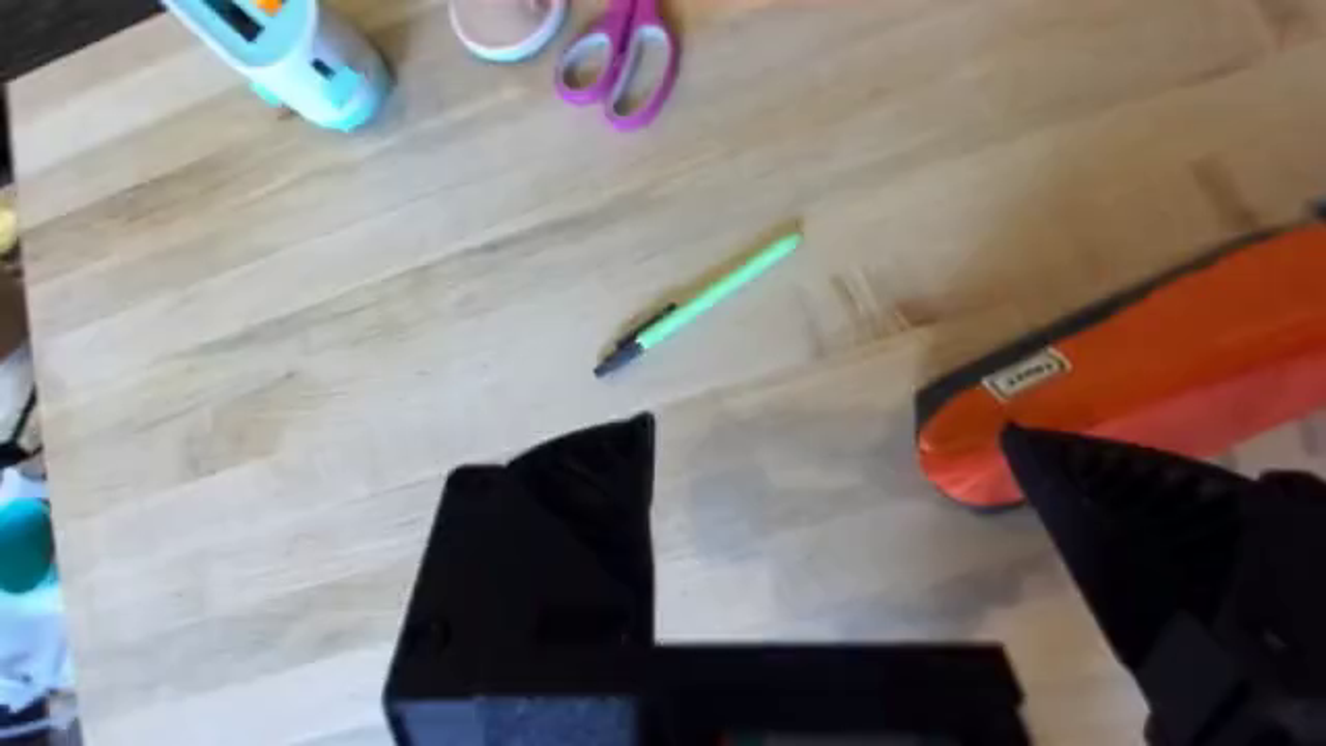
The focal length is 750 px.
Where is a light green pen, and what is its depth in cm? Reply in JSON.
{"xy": [674, 318], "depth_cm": 45.8}
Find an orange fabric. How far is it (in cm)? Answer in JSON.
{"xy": [1198, 365], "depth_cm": 31.8}
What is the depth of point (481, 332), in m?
0.495
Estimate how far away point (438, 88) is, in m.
0.535
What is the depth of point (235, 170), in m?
0.567
